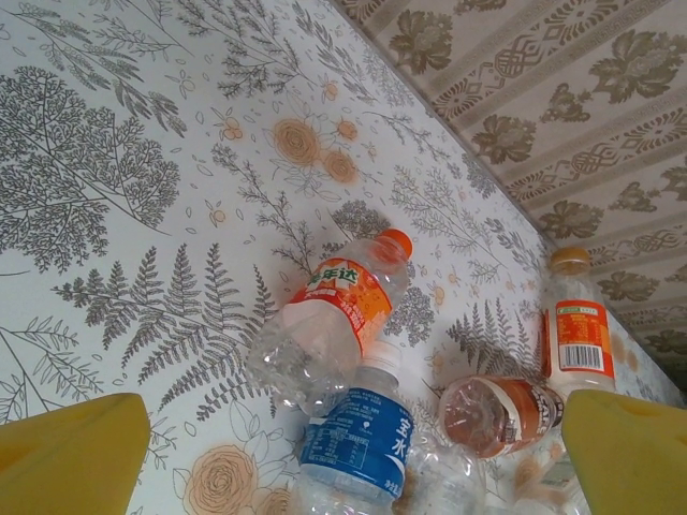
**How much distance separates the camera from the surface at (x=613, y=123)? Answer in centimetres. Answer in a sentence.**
The camera sees the surface at (x=613, y=123) at a depth of 40.9 centimetres.

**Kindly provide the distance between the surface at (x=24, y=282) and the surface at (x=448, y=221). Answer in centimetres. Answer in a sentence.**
A straight line from the surface at (x=24, y=282) to the surface at (x=448, y=221) would be 33.3 centimetres long.

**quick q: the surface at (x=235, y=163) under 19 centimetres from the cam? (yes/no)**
No

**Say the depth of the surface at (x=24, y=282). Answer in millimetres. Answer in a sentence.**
From where the picture was taken, the surface at (x=24, y=282) is about 205 millimetres away.

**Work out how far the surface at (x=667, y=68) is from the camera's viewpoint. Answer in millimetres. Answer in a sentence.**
Relative to the camera, the surface at (x=667, y=68) sits at a depth of 357 millimetres.

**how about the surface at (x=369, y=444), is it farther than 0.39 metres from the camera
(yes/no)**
No

